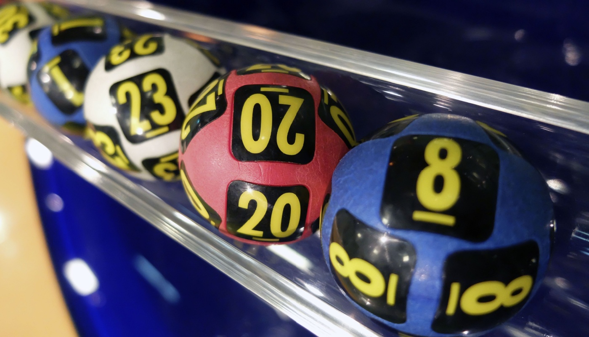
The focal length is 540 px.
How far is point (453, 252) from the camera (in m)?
0.128
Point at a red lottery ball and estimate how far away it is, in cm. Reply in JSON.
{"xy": [263, 153], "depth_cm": 15.4}
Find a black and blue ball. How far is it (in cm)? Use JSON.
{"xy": [68, 65], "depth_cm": 21.2}
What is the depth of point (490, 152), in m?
0.135
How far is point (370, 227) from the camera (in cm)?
13.5
